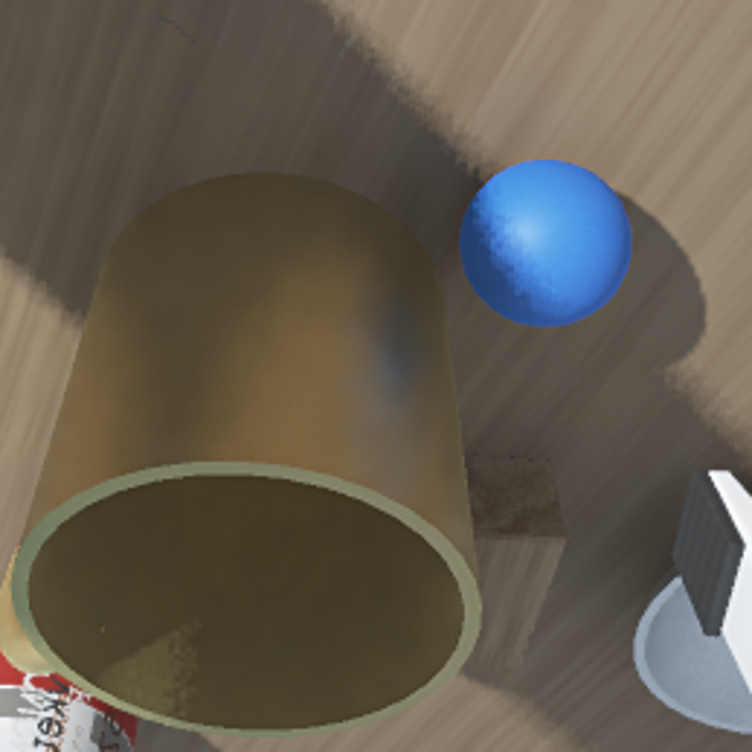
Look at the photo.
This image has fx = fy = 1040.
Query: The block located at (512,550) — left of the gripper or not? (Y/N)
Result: N.
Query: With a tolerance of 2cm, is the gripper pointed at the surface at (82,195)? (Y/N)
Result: N.
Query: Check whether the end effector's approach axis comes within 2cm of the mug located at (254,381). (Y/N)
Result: Y.
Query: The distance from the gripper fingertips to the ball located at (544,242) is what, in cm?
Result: About 8cm.
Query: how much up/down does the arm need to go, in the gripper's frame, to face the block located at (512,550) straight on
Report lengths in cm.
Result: 9cm down.
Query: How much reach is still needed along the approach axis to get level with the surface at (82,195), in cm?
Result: About 10cm.
